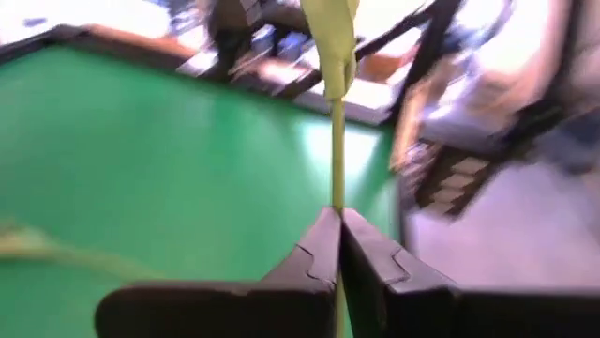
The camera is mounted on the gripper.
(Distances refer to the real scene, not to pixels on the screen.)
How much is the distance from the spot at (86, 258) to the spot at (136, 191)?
Roughly 10.3cm
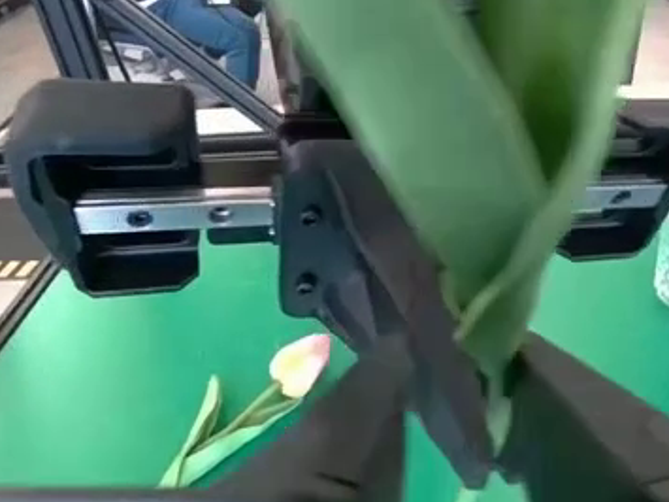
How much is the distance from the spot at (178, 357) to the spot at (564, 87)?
Roughly 42.9cm
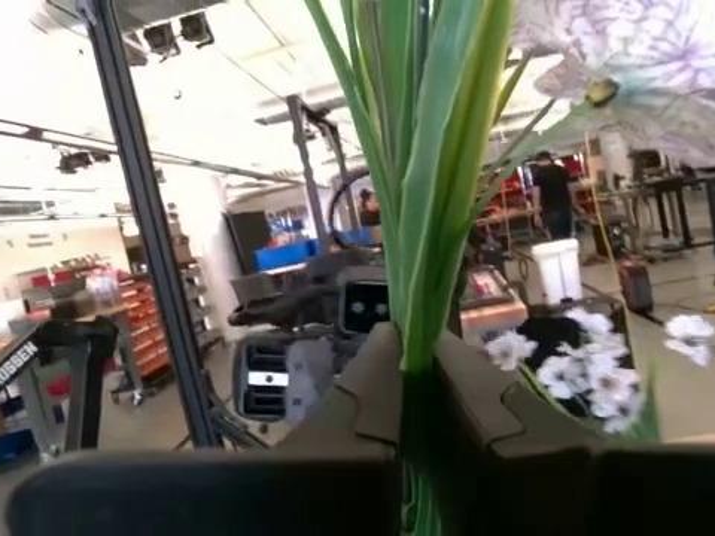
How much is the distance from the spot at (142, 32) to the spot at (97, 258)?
Roughly 240.0cm
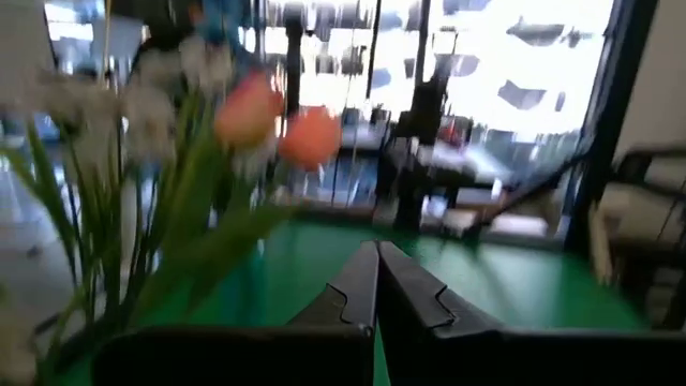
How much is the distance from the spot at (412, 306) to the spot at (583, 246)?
Roughly 83.5cm
